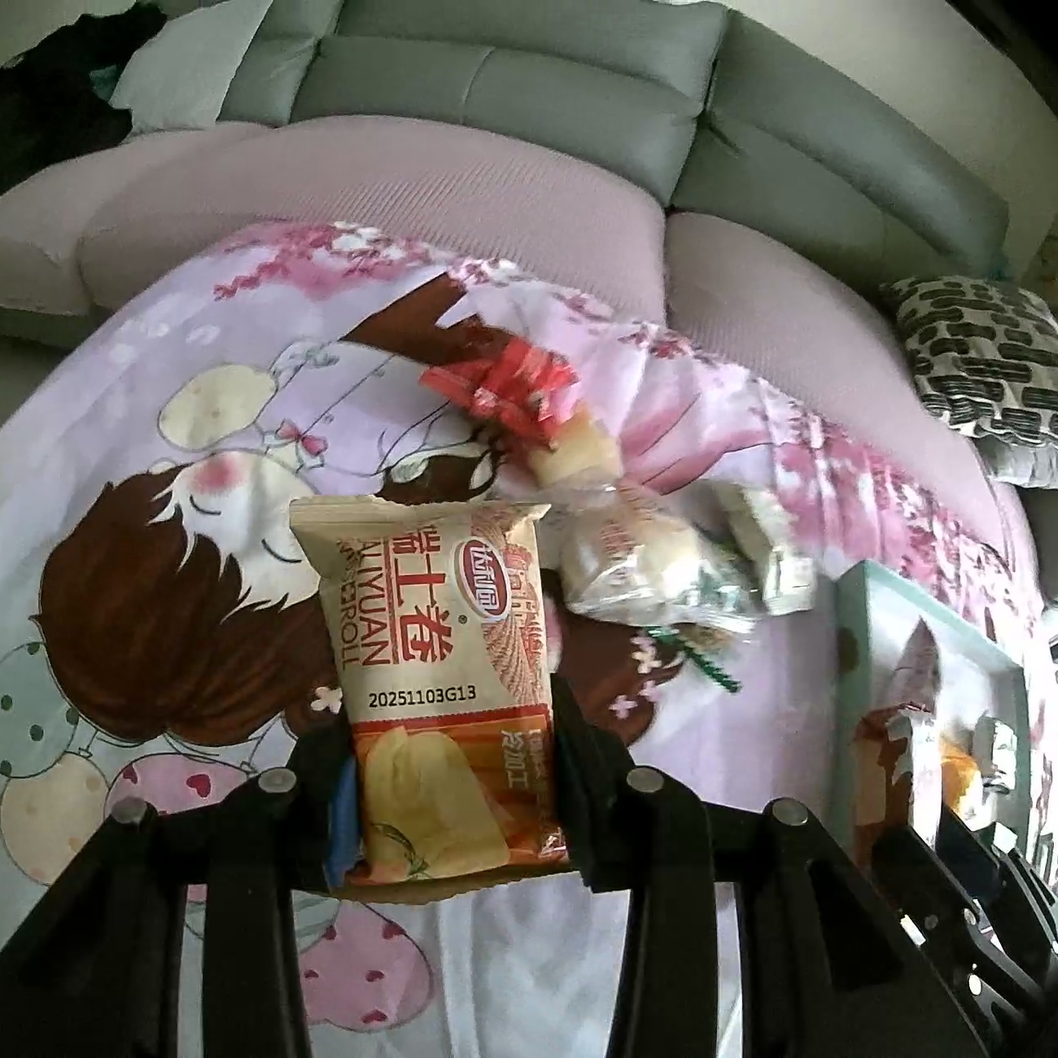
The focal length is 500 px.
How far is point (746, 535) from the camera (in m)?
0.230
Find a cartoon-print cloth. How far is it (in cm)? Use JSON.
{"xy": [101, 626], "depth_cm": 17.4}
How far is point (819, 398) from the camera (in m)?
0.370
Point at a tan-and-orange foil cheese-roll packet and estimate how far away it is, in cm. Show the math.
Pixel: (431, 596)
Edge pixels: (343, 690), (548, 680)
Apparent size = √((548 − 343)² + (690 − 680)²) = 205 px
Physical size ≈ 4.2 cm
Distance = focal length × physical size / apparent size = 500 × 4.2 / 205 = 10.2 cm
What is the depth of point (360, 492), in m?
0.229
